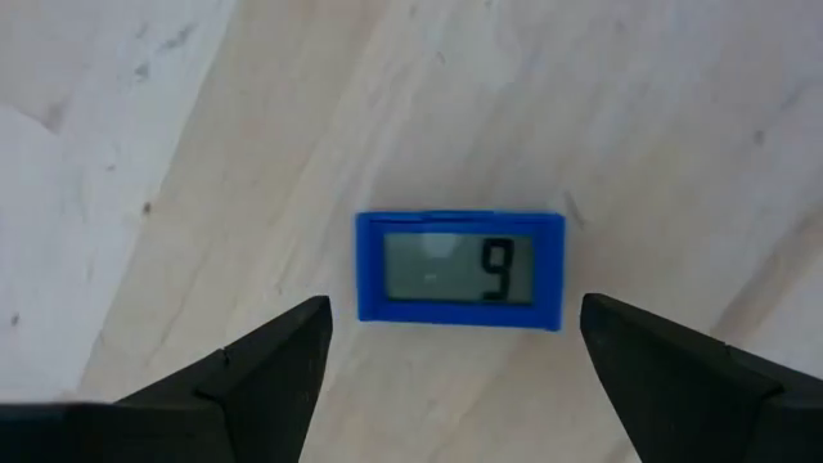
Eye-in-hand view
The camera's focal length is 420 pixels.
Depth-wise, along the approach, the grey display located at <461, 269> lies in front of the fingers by 0.032 meters.
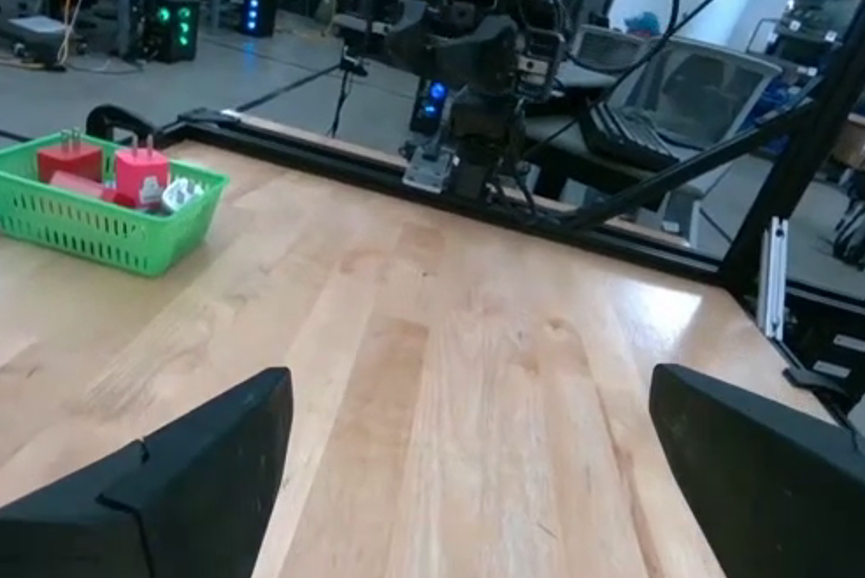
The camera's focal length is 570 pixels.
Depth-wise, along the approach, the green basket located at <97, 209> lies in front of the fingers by 0.302 meters.
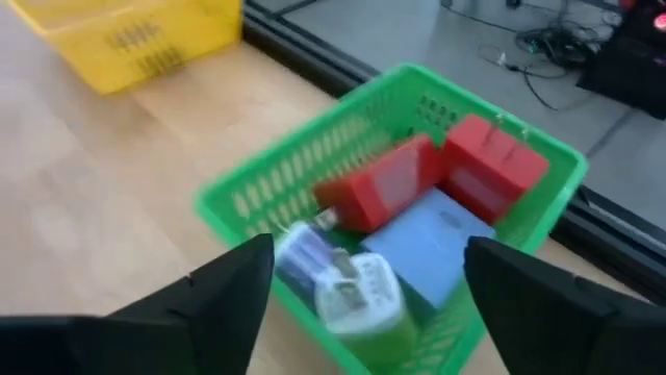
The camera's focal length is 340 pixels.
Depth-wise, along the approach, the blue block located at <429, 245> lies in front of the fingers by 0.037 meters.
